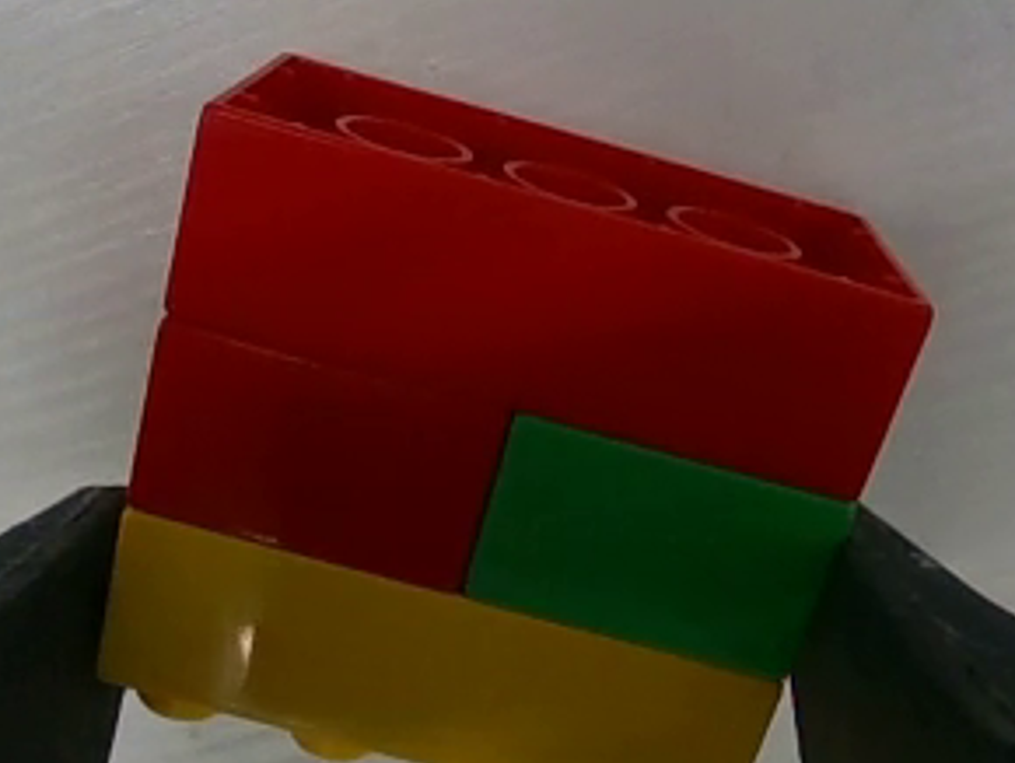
Operator: If you average the pixel positions of the green brick at (607, 537) and the orange-yellow brick at (288, 642), is the result to the left or right of the orange-yellow brick at (288, 642)?
Robot: Right.
Operator: Which appears later when sweeping across the photo from left to right, the green brick at (607, 537) or the orange-yellow brick at (288, 642)?
Robot: The green brick.
